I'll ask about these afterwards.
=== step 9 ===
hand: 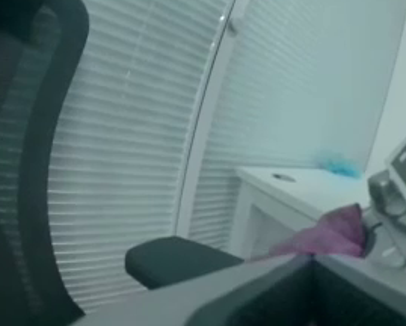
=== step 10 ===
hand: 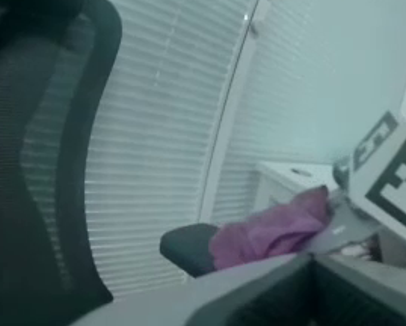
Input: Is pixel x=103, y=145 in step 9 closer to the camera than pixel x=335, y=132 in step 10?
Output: Yes.
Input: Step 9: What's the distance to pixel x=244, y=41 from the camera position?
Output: 20.8 in.
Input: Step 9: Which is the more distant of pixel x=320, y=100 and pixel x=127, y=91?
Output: Pixel x=320, y=100.
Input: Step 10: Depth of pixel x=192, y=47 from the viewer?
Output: 19.2 in.
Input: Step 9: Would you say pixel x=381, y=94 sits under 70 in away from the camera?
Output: Yes.
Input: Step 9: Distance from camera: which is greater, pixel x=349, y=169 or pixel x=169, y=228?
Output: Pixel x=349, y=169.
